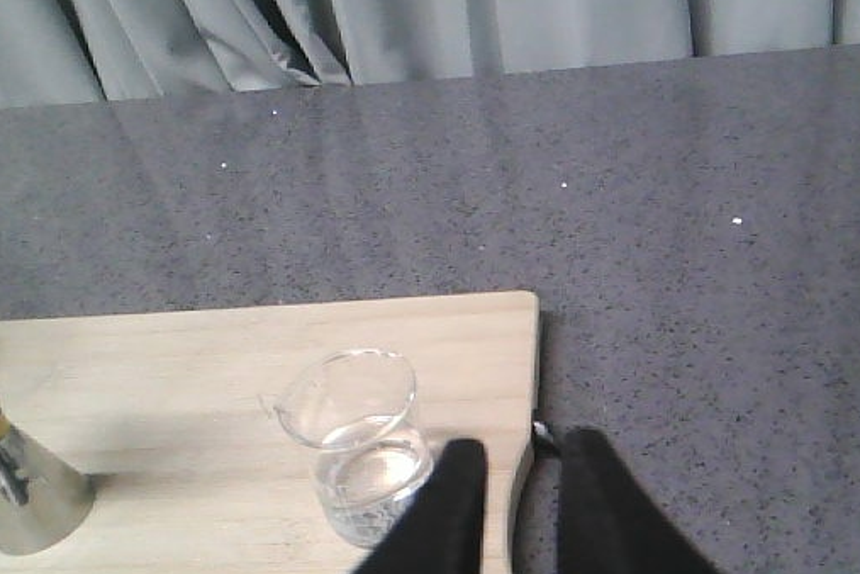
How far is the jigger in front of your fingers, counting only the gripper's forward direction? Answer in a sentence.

The approach depth from the fingertips to the jigger is about 18.2 centimetres.

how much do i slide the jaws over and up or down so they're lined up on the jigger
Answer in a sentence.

Lining up the fingers on the jigger means moving them 19.3 centimetres to the left and 13.1 centimetres down.

